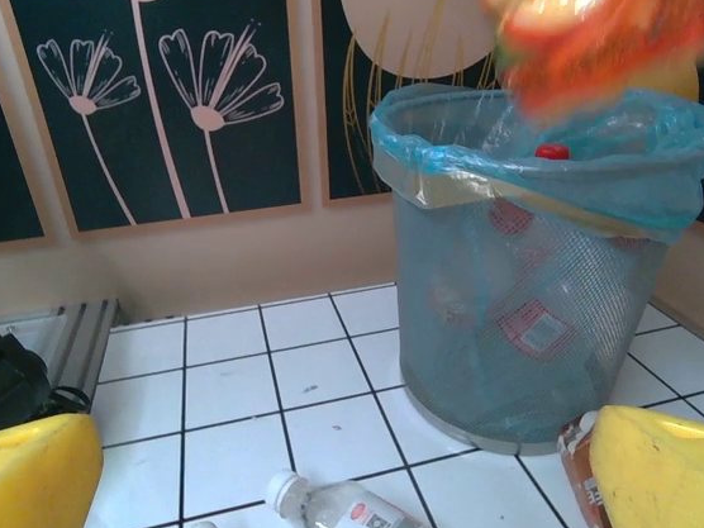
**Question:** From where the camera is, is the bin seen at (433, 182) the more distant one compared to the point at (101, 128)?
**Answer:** no

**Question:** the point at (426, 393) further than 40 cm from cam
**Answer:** yes

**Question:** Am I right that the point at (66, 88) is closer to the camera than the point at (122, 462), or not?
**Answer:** no

